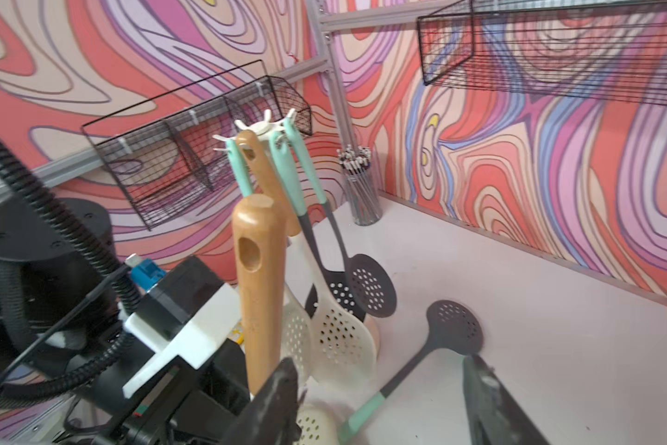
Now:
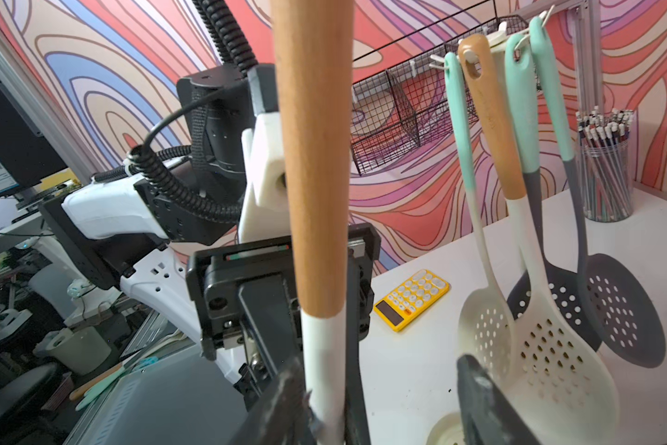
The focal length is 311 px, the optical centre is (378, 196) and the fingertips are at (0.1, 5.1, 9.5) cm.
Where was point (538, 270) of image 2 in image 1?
[319, 278]
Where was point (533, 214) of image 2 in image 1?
[308, 241]
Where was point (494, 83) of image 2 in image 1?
[266, 162]
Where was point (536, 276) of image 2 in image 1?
[318, 283]
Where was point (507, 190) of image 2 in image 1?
[288, 230]
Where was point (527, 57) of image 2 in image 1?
[285, 145]
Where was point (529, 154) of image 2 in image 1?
[298, 204]
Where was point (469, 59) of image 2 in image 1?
[245, 148]
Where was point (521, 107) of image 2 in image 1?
[287, 177]
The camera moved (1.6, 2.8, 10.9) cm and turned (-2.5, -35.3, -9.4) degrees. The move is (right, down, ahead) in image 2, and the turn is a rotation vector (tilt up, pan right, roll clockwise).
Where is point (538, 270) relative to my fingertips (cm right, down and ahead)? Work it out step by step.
In image 1: (319, 278)
Lens distortion: small
Corrected for the turn = (319, 278) rotated by (2.5, 35.3, 9.4) degrees = (506, 274)
Disparity in x = 506 - 538 = -32 px
Pixels from centre = 506 - 378 = 128 px
Depth = (focal length · move right - pixels from centre · move ahead) / disparity = (311 · 1.6 - 128 · 10.9) / (-32) = (497.6 - 1395.2) / (-32) = -897.6 / (-32) = 28.1 cm
Right of the camera ≈ 14.5 cm
Down from the camera ≈ 6.3 cm
From the fingertips = (right, down, depth) - fingertips = (14.5, 6.3, 28.1) - (0.1, 5.1, 9.5) = (14.4, 1.2, 18.6) cm
Would closing now pinch that exact spot? no
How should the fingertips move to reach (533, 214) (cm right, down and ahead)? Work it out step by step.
In image 1: (308, 241)
Lens distortion: small
Corrected for the turn = (308, 241) rotated by (2.5, 35.3, 9.4) degrees = (501, 233)
Disparity in x = 501 - 533 = -32 px
Pixels from centre = 501 - 378 = 123 px
Depth = (focal length · move right - pixels from centre · move ahead) / disparity = (311 · 1.6 - 123 · 10.9) / (-32) = (497.6 - 1340.7) / (-32) = -843.1 / (-32) = 26.3 cm
Right of the camera ≈ 13.2 cm
Down from the camera ≈ 1.4 cm
From the fingertips = (right, down, depth) - fingertips = (13.2, 1.4, 26.3) - (0.1, 5.1, 9.5) = (13.1, -3.7, 16.8) cm
Would closing now pinch that exact spot? no
